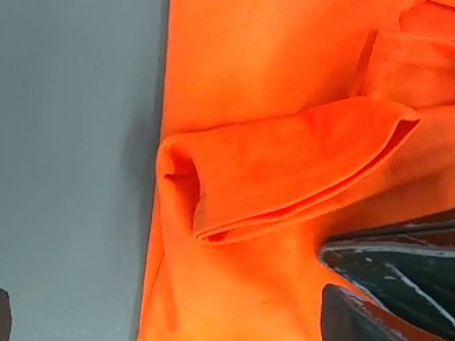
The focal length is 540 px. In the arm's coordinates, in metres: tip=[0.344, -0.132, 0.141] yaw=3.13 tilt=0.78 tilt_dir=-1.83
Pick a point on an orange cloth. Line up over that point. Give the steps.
Orange cloth: at (354, 86)
Going straight down, the gripper lands at: (106, 240)
Error right in the picture ≈ 0.121 m
Error up in the picture ≈ 0.075 m
Picture right, in the arm's axes = (cos(yaw), sin(yaw)) = (cos(3.13), sin(3.13)) = (-1.000, 0.012)
Picture up, in the arm's axes = (-sin(yaw), cos(yaw)) = (-0.012, -1.000)
Move = error right × picture right + error up × picture up = 0.121 × (-1.000, 0.012) + 0.075 × (-0.012, -1.000) = (-0.122, -0.074) m
New position = tip + move = (0.344, -0.132) + (-0.122, -0.074) = (0.222, -0.206) m
Length of the move = √((-0.122)² + (-0.074)²) = 0.143 m
Lined up already (within 0.02 m)? 0.143 ≥ 0.02, so no
